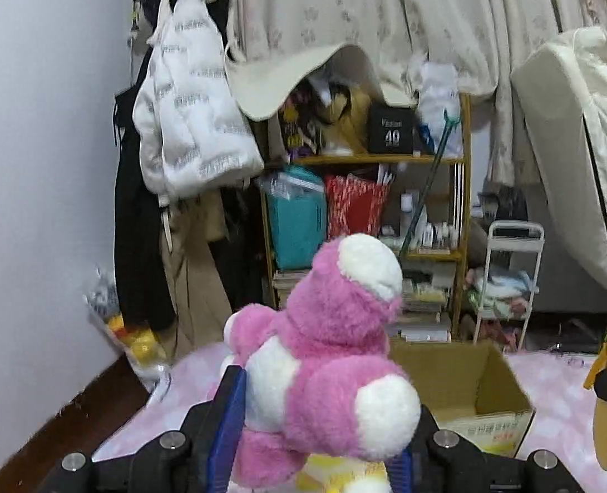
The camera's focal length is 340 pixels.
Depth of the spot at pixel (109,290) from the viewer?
40.3 inches
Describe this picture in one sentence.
A black gripper holds a pink and white plush toy above a bed with a pink cover, with an open cardboard box, a cluttered shelf and hanging clothes behind it.
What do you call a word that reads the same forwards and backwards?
It is called a palindrome.
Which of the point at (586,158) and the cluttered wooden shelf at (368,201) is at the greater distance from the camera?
The cluttered wooden shelf
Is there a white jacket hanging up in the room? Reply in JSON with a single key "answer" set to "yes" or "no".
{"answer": "yes"}
